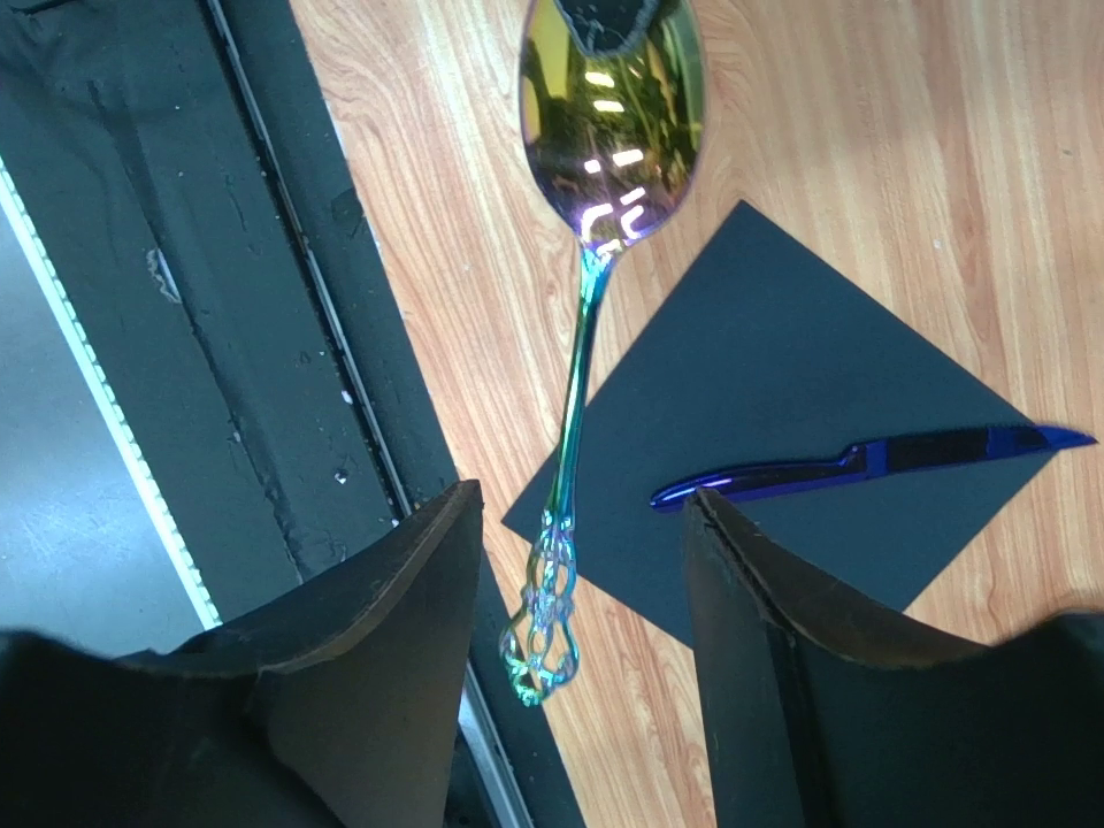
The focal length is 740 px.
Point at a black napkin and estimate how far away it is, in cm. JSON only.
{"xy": [768, 327], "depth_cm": 35.2}
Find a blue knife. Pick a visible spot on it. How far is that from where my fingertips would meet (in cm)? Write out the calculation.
Where the fingertips would meet: at (577, 496), depth ≈ 14.9 cm
Blue knife: at (874, 462), depth ≈ 36.5 cm
Forward = object depth − fingertip depth = 36.5 − 14.9 = 21.6 cm
Right of the fingertips ≈ 14.6 cm
Down from the fingertips ≈ 0.8 cm
Straight-line distance = √(forward² + right² + down²) = √(21.6² + 14.6² + 0.8²) = 26.1 cm
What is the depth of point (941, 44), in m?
0.314
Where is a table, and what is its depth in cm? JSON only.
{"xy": [976, 154], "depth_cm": 32.5}
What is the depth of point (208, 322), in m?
0.365
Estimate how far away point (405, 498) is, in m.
0.391
